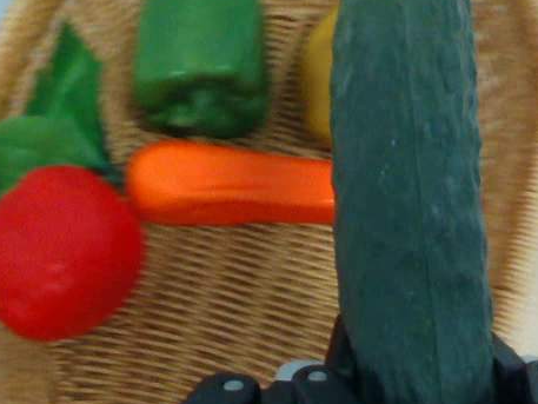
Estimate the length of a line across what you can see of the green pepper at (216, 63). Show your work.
Real size: about 6.4 cm
Endpoints: (134, 63), (265, 63)
Size in the image = 265 - 134 = 131 px
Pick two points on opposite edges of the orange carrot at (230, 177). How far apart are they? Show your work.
Real size: about 4.0 cm
Endpoints: (230, 147), (230, 225)
Size in the image = 225 - 147 = 78 px
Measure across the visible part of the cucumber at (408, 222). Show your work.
Real size: about 3.3 cm
Endpoints: (334, 228), (481, 217)
Size in the image = sqrt((481 - 334)^2 + (228 - 217)^2) = 147 px
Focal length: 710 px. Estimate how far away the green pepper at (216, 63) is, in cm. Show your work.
Depth = focal length * real size / size in the image = 710 * 6.4 / 131 = 34.7 cm
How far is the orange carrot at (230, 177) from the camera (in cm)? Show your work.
Depth = focal length * real size / size in the image = 710 * 4.0 / 78 = 36.4 cm
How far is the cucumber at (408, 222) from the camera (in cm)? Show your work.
Depth = focal length * real size / size in the image = 710 * 3.3 / 147 = 15.9 cm
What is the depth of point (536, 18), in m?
0.34
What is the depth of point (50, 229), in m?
0.31
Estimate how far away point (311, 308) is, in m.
0.36
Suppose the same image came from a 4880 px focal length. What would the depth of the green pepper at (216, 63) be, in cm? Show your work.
Depth = focal length * real size / size in the image = 4880 * 6.4 / 131 = 238.4 cm
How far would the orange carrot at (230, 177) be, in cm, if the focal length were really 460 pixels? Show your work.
Depth = focal length * real size / size in the image = 460 * 4.0 / 78 = 23.6 cm
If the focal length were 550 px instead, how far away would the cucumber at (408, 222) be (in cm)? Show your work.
Depth = focal length * real size / size in the image = 550 * 3.3 / 147 = 12.3 cm
